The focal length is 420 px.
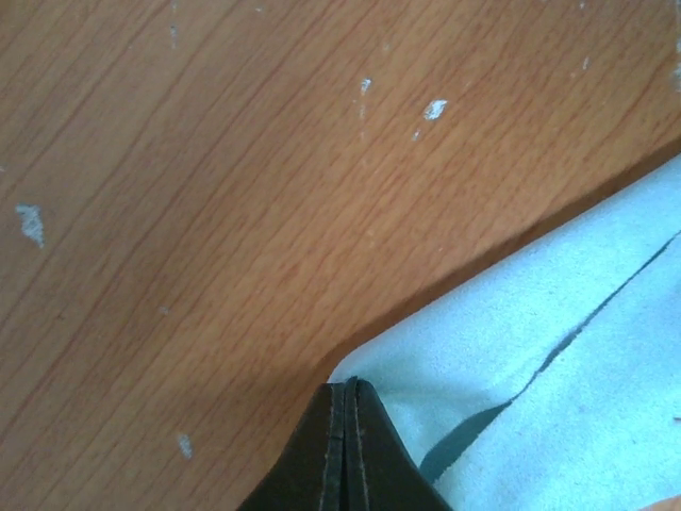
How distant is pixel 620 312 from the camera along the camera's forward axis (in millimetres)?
93

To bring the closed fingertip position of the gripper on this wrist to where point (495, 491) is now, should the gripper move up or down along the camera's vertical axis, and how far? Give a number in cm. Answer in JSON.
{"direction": "down", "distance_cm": 1.8}

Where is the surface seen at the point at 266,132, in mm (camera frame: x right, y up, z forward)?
(-18, 31, 105)

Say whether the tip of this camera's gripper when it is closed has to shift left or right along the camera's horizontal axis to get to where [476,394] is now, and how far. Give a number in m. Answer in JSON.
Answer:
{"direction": "right", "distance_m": 0.030}

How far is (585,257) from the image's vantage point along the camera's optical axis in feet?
0.304

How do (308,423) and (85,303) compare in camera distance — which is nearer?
(308,423)

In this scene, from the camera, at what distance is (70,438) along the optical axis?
0.348 feet

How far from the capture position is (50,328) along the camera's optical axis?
0.108 m

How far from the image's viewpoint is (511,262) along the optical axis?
0.095m

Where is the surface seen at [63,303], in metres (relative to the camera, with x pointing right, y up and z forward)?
(-0.072, -0.012, 0.108)

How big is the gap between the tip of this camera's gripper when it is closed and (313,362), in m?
0.013

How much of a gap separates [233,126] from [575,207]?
8.6 cm

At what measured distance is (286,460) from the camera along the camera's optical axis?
0.060 meters

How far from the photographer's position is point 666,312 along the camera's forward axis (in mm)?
93

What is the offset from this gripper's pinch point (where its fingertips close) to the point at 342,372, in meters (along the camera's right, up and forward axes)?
(0.000, 0.008, 0.001)

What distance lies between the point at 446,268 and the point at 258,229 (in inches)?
1.85

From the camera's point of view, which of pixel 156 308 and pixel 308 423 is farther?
pixel 156 308

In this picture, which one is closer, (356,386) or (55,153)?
(356,386)

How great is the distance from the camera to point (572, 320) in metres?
0.093

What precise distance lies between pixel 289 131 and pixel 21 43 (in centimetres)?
7.9

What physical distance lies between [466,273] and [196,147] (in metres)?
0.075

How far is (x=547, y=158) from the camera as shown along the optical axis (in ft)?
0.324

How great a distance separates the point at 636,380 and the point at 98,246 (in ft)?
0.440

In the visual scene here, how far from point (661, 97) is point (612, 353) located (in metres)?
0.061

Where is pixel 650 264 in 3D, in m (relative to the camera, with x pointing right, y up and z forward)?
(0.071, -0.002, 0.094)
